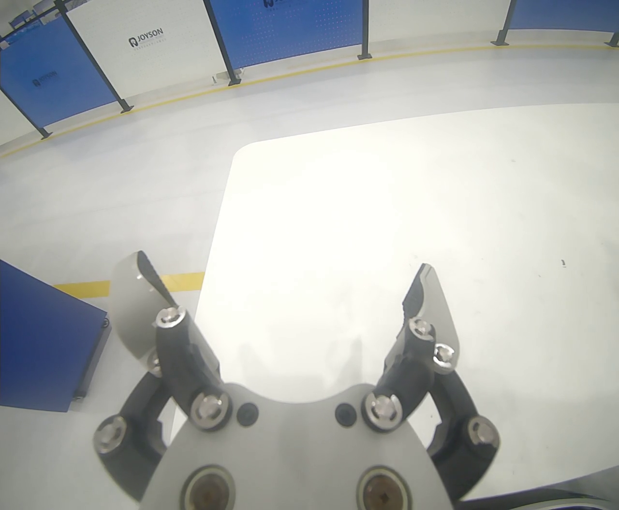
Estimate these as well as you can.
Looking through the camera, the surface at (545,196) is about thirty-three centimetres away.
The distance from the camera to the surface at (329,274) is thirty-one centimetres.
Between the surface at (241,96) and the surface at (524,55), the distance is two hundred ninety-three centimetres.
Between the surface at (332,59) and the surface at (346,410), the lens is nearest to the surface at (346,410).
